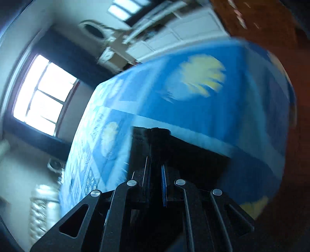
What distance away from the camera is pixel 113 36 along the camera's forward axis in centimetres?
154.3

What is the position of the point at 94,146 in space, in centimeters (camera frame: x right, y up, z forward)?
(-28.6, -7.3, 47.9)

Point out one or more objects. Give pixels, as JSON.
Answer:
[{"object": "window", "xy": [44, 93]}, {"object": "pants", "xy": [147, 139]}]

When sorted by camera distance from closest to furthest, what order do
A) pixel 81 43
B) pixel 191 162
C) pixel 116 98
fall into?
pixel 191 162 → pixel 116 98 → pixel 81 43

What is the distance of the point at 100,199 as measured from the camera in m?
0.06

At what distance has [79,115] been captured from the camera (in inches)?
99.30

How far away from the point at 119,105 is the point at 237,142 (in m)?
0.40

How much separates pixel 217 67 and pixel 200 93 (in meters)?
0.07

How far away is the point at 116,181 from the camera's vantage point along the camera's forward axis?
260 millimetres

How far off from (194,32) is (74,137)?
1.75m

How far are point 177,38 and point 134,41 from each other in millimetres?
809

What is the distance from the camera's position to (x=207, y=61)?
0.675 ft

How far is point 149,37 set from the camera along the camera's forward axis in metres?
1.17

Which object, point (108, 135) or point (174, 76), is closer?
point (174, 76)

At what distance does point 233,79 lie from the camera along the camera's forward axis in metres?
0.15

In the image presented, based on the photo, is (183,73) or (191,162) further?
(183,73)

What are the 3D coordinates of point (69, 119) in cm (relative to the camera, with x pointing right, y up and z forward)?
(-222.0, 28.8, 237.7)

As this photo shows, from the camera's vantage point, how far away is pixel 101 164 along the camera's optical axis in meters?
0.35
